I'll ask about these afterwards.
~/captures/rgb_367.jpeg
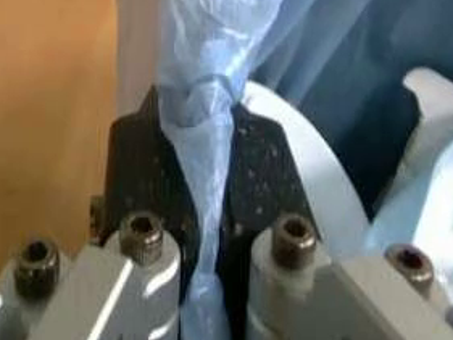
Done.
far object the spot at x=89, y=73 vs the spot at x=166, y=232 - the spot at x=89, y=73
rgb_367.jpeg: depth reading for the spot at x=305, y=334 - 3.7 inches
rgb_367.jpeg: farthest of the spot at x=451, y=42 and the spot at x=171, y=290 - the spot at x=451, y=42
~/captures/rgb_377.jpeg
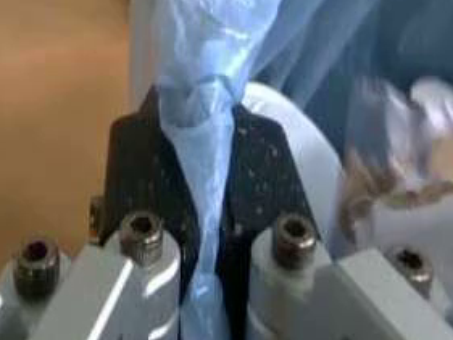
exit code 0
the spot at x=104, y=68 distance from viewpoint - 18.7 inches
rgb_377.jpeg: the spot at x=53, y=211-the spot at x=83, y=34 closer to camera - the spot at x=53, y=211
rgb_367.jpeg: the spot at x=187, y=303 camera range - 4.0 inches
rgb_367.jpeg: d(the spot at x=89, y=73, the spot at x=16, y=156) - 3.3 inches
